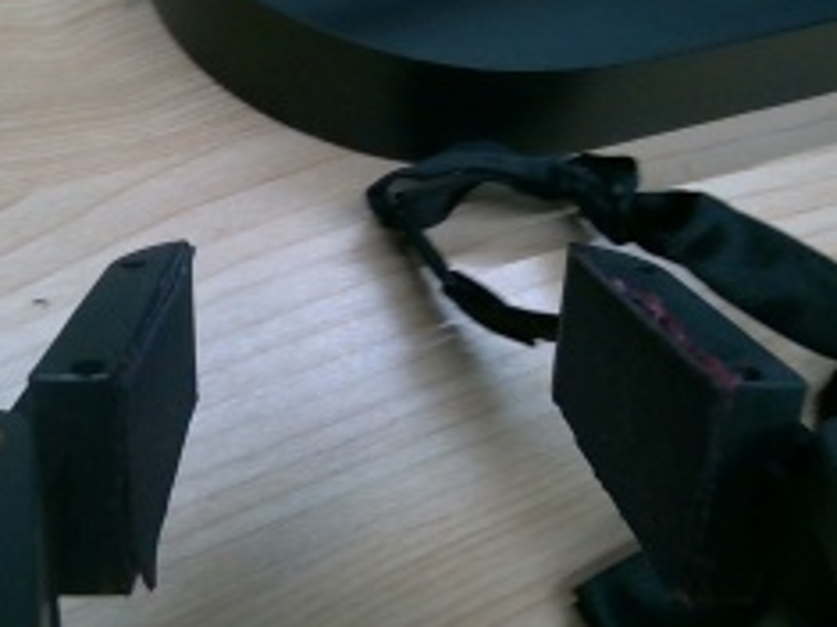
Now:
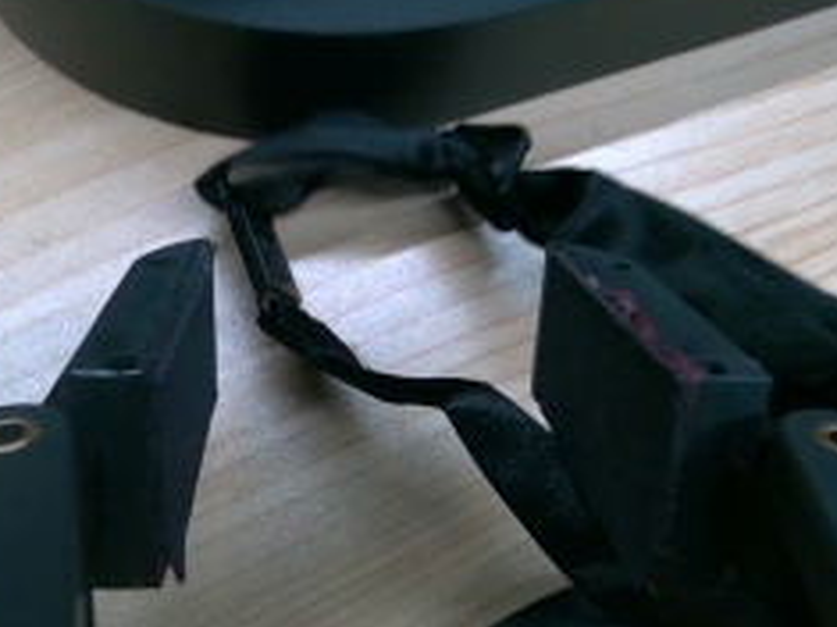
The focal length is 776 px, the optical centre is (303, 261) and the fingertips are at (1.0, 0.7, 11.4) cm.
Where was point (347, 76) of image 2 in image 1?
[490, 107]
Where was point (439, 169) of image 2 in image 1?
[565, 189]
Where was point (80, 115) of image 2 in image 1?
[252, 130]
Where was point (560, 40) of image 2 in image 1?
[666, 89]
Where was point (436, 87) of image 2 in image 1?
[555, 124]
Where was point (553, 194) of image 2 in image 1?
[666, 212]
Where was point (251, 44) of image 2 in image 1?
[404, 73]
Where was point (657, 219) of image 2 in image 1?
[757, 235]
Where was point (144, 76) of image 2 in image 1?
[309, 100]
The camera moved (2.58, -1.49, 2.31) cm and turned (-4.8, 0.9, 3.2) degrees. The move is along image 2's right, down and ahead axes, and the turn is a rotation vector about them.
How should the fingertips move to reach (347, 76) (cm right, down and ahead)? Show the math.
Same point in image 1: (490, 107)
Lens distortion: small
Without the rotation = (490, 107) rotated by (4.8, -0.9, -3.2) degrees = (470, 29)
Disparity in x = 470 - 347 = 123 px
Pixels from centre = 470 - 303 = 167 px
Depth = (focal length * move right - pixels from centre * move ahead) / disparity = (776 * 2.58 - 167 * 2.31) / 123 = (2002.08 - 385.77) / 123 = 1616.31 / 123 = 13.1 cm
Right of the camera = (x - centre x) * depth / focal length = (347 - 303) * 13.1 / 776 = 0.7 cm
Down from the camera = (y - centre y) * depth / focal length = (76 - 261) * 13.1 / 776 = -3.1 cm
From the fingertips = (right, down, depth) - fingertips = (0.7, -3.1, 13.1) - (1.0, 0.7, 11.4) = (-0.3, -3.8, 1.7) cm
Between the fingers? no
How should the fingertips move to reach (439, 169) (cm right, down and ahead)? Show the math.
Same point in image 1: (565, 189)
Lens distortion: small
Without the rotation = (565, 189) rotated by (4.8, -0.9, -3.2) degrees = (548, 109)
Disparity in x = 548 - 439 = 109 px
Pixels from centre = 548 - 303 = 245 px
Depth = (focal length * move right - pixels from centre * move ahead) / disparity = (776 * 2.58 - 245 * 2.31) / 109 = (2002.08 - 565.95) / 109 = 1436.13 / 109 = 13.2 cm
Right of the camera = (x - centre x) * depth / focal length = (439 - 303) * 13.2 / 776 = 2.3 cm
Down from the camera = (y - centre y) * depth / focal length = (169 - 261) * 13.2 / 776 = -1.6 cm
From the fingertips = (right, down, depth) - fingertips = (2.3, -1.6, 13.2) - (1.0, 0.7, 11.4) = (1.3, -2.3, 1.8) cm
Between the fingers? no
